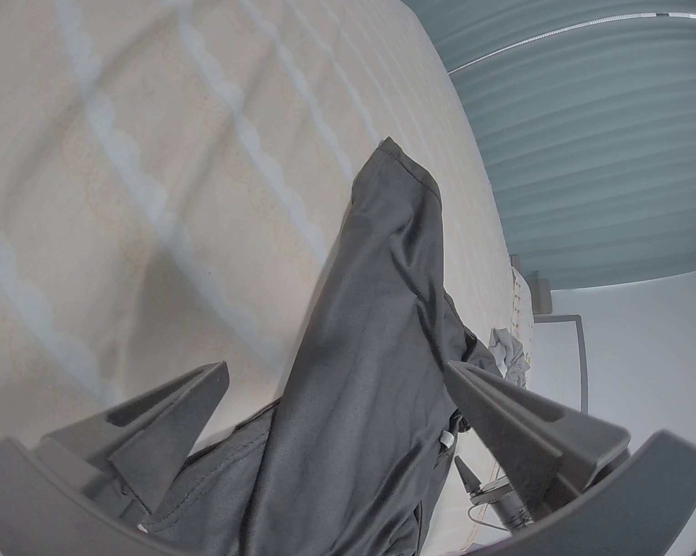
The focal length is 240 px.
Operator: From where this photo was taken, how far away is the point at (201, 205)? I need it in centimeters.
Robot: 10.7cm
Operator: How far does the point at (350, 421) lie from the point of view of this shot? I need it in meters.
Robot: 0.178m
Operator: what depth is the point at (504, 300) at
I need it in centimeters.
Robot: 90.1cm
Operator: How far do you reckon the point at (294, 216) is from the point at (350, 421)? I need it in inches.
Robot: 6.5in
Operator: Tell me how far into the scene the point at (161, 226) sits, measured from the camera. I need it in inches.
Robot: 3.6in
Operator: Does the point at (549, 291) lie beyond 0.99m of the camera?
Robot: Yes
